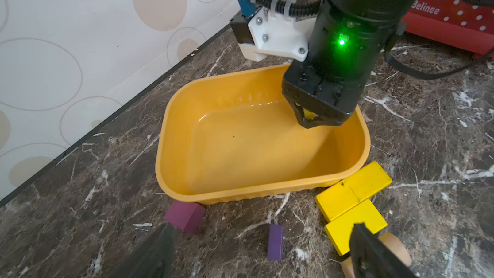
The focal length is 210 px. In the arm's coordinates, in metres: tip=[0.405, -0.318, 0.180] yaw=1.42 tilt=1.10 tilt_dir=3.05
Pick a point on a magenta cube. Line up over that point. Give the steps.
Magenta cube: at (185, 213)
Going straight down, the gripper lands at: (278, 256)
Error right in the image ≈ -0.106 m
Error up in the image ≈ 0.040 m
Image right, in the arm's axes = (cos(yaw), sin(yaw)) = (cos(1.42), sin(1.42)) = (0.150, 0.989)
Image up, in the arm's axes = (-sin(yaw), cos(yaw)) = (-0.989, 0.150)
Move = error right * image right + error up * image up = -0.106 * (0.150, 0.989) + 0.040 * (-0.989, 0.150) = (-0.055, -0.099) m
New position = tip + move = (0.405, -0.318) + (-0.055, -0.099) = (0.350, -0.417) m
Length of the move = sqrt((-0.055)^2 + (-0.099)^2) = 0.113 m
Lined up before moving (within 0.02 m)? 0.113 >= 0.02, so no
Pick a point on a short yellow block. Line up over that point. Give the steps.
Short yellow block: at (361, 185)
Going straight down, the gripper lands at: (278, 256)
Error right in the image ≈ 0.102 m
Error up in the image ≈ 0.067 m
Image right, in the arm's axes = (cos(yaw), sin(yaw)) = (cos(1.42), sin(1.42)) = (0.150, 0.989)
Image up, in the arm's axes = (-sin(yaw), cos(yaw)) = (-0.989, 0.150)
Move = error right * image right + error up * image up = 0.102 * (0.150, 0.989) + 0.067 * (-0.989, 0.150) = (-0.051, 0.111) m
New position = tip + move = (0.405, -0.318) + (-0.051, 0.111) = (0.354, -0.207) m
Length of the move = sqrt((-0.051)^2 + 0.111^2) = 0.122 m
Lined up before moving (within 0.02 m)? 0.122 >= 0.02, so no
